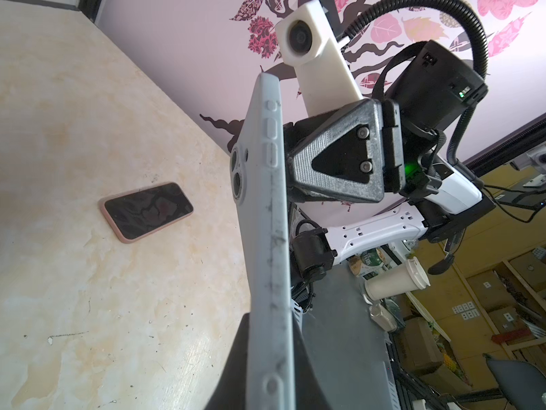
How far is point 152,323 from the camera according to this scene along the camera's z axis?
312 millimetres

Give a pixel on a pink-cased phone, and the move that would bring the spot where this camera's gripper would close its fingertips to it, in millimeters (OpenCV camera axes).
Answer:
[147, 210], offset (-210, -38, 288)

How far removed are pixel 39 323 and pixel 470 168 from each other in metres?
0.906

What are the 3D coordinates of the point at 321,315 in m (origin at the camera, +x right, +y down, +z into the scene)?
(0.119, 0.255, 0.584)

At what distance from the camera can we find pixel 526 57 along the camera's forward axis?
521mm

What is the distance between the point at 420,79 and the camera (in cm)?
20.1

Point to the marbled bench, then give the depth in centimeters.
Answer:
[40,284], 25.2 centimeters

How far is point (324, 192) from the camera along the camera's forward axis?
5.34 inches

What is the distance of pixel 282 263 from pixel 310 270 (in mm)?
411

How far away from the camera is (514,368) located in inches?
66.29

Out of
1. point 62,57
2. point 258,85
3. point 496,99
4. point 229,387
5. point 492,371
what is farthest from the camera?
point 492,371

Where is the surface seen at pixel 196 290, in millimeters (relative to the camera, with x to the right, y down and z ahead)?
(-128, 132, 383)

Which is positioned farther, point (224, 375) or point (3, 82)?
point (3, 82)

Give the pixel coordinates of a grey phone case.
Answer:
[270,231]

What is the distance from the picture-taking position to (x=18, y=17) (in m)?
0.401

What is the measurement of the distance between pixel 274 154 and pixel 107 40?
28.89 inches

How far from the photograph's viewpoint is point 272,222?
0.232ft

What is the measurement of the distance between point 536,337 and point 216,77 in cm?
363.5

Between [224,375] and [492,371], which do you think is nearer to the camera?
[224,375]

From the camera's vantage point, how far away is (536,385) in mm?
1560
